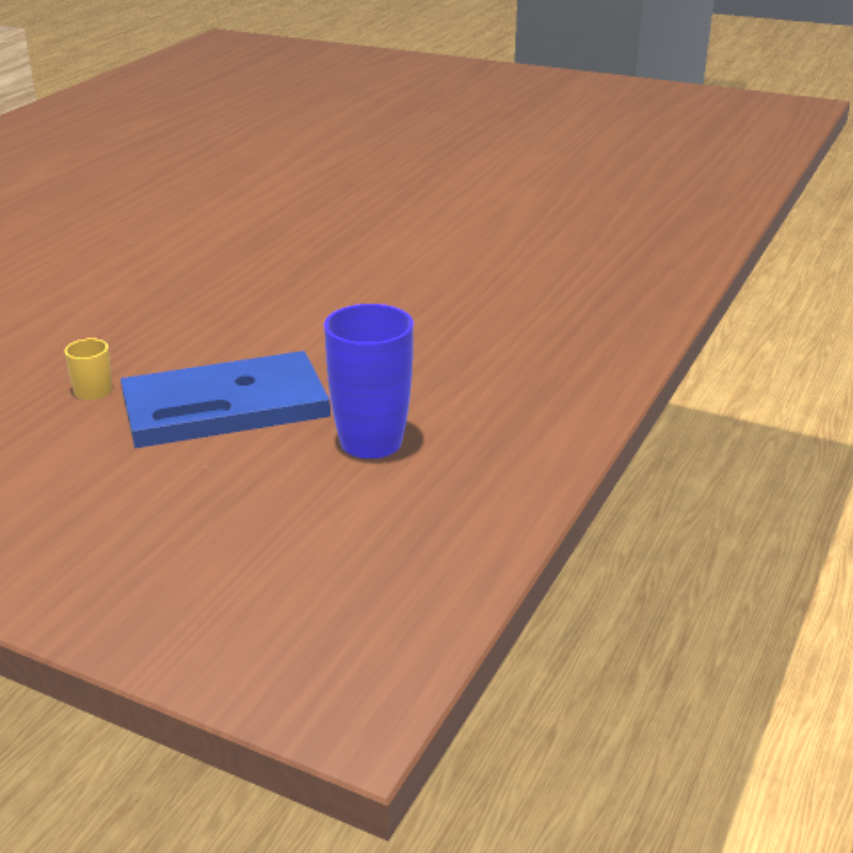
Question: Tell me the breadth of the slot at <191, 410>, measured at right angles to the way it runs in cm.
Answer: 1.9

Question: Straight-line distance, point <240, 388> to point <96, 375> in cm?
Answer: 11.3

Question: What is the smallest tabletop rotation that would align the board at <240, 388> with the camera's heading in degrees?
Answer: 72

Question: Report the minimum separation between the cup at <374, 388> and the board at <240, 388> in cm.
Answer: 2.2

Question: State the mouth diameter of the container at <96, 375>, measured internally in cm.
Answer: 3.0

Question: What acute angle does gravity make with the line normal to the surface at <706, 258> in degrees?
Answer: 0

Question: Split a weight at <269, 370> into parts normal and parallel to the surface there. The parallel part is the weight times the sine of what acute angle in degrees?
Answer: 0

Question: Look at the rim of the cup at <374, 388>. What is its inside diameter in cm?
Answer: 5.6

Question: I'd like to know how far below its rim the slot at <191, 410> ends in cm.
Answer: 0.9

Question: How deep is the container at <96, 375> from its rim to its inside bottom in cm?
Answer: 3.3

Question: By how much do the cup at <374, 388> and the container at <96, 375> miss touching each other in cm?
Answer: 18.8

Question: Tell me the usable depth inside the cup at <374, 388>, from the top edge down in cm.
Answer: 9.2

